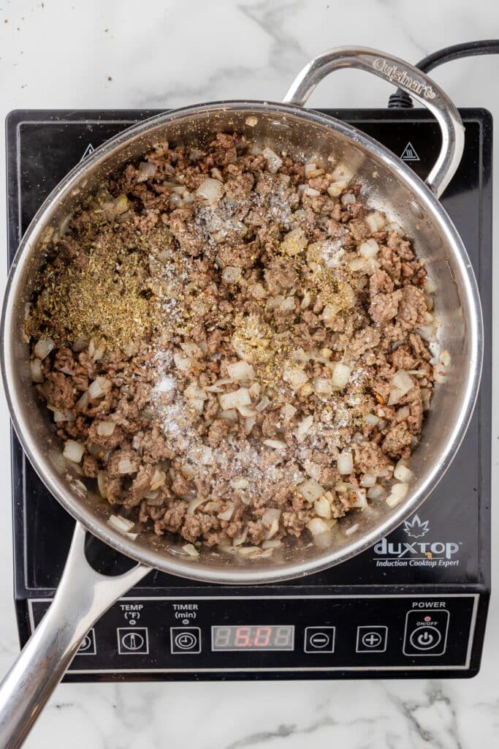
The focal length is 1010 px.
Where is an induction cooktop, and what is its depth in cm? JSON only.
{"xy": [321, 608], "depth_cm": 62.5}
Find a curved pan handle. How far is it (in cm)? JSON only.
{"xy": [402, 82], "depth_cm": 56.0}
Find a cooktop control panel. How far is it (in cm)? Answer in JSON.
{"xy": [276, 635], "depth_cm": 63.0}
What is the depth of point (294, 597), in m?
0.623
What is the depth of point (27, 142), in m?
0.605
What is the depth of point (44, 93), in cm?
65.8
